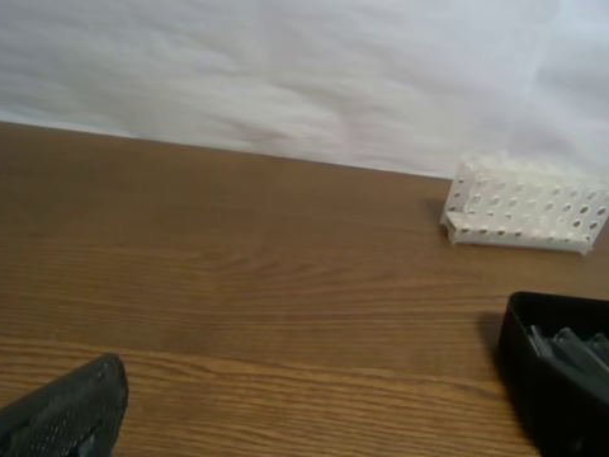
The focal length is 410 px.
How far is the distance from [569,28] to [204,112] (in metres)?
0.51

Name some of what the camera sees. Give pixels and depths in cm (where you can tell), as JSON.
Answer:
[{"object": "rack", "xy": [529, 207], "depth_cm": 45.3}, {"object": "tray", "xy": [536, 380]}]

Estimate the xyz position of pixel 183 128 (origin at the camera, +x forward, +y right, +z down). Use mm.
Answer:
(625, -180, -149)

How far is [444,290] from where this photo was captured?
1.320 ft

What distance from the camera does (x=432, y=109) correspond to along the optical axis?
583 millimetres

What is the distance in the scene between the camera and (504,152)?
0.61 m

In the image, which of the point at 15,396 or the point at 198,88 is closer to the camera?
the point at 15,396

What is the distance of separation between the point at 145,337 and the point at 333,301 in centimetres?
15.8

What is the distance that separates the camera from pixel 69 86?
604 mm

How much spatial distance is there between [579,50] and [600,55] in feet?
0.10

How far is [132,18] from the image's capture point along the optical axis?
1.804ft

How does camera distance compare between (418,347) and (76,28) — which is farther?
(76,28)

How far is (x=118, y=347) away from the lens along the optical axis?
307 mm

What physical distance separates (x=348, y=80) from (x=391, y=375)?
1.350 ft

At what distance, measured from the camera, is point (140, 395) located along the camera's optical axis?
277mm

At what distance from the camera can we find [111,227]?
434mm

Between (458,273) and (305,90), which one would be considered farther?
(305,90)

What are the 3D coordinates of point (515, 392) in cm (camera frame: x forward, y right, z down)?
(30.4, 16.1, 12.5)
